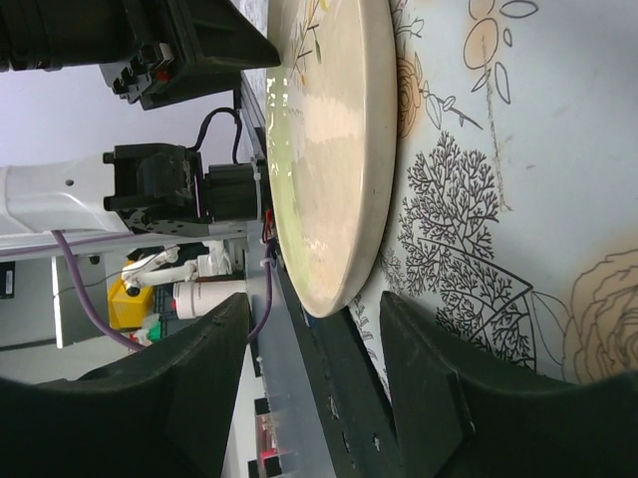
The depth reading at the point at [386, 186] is 14.1 centimetres.
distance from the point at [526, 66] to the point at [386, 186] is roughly 6.5 centimetres
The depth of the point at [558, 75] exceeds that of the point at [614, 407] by 3.9 centimetres.
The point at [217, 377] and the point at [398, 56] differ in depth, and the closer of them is the point at [217, 377].
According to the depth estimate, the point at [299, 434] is 40.9 centimetres from the camera.
